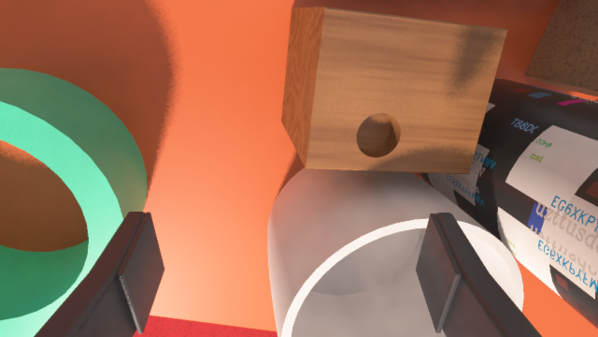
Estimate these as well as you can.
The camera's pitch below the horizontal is 66°.
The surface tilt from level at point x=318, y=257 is 90°.
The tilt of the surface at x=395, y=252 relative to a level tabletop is 0°.
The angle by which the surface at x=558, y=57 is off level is 90°.
